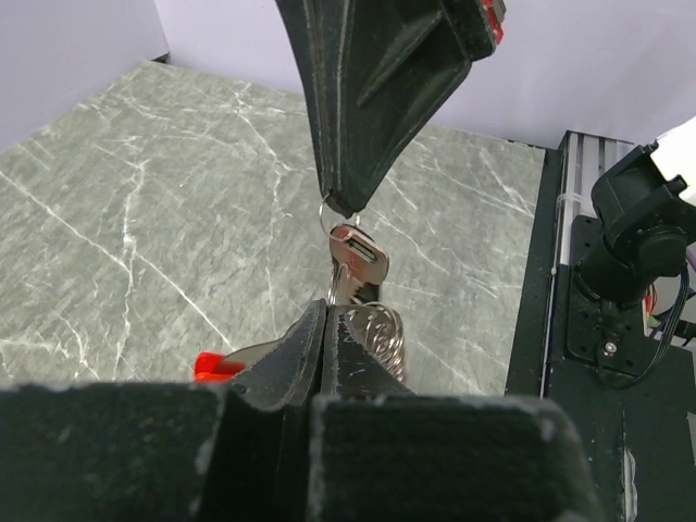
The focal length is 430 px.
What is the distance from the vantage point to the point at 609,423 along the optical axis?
1.173 ft

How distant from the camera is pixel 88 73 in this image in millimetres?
675

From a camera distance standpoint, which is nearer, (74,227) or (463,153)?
(74,227)

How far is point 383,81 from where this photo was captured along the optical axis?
14.7 cm

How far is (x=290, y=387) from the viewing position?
0.078 m

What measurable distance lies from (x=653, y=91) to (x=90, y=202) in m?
0.744

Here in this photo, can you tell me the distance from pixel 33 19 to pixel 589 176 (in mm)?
786

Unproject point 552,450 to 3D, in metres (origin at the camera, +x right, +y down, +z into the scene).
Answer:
(0.015, 0.014, 0.031)

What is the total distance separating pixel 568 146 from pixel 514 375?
38.9 centimetres

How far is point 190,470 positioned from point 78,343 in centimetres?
45.1

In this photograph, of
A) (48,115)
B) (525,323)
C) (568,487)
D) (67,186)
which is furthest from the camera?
(48,115)

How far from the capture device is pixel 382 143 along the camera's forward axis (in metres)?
0.153

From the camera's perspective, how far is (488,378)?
38.6 cm

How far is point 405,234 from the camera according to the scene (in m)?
0.500

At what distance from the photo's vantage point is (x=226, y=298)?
1.440ft

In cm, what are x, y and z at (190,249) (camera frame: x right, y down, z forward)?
(-17.6, -1.6, 48.1)

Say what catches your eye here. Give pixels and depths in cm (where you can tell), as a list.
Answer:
- keyring [372, 326]
- key [359, 261]: 15.4 cm

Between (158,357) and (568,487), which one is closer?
(568,487)
